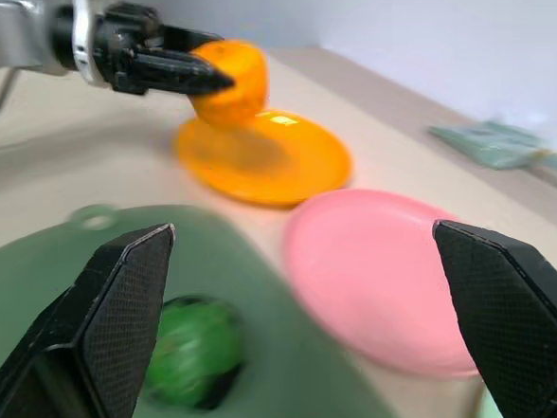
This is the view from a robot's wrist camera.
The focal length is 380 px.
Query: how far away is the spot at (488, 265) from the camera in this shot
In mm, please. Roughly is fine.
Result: 78 mm.
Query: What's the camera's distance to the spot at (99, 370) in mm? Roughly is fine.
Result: Approximately 60 mm.
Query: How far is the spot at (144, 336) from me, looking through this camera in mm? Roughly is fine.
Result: Depth: 78 mm.
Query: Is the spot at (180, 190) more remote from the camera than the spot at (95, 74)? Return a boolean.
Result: True
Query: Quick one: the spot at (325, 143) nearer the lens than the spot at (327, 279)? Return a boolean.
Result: False
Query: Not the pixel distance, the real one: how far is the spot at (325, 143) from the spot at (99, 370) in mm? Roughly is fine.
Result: I get 434 mm.
